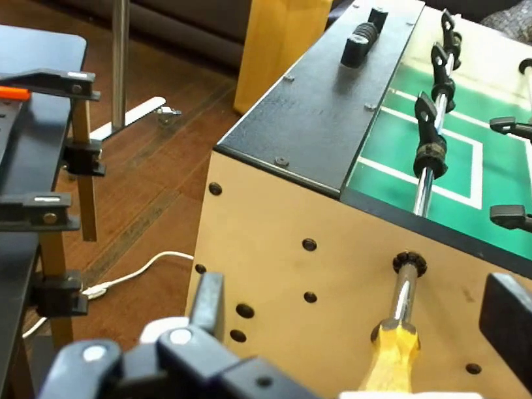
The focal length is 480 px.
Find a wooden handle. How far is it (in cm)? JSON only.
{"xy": [396, 343], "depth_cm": 33.2}
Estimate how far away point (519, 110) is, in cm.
99.7
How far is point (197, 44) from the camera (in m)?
2.617
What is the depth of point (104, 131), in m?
1.822
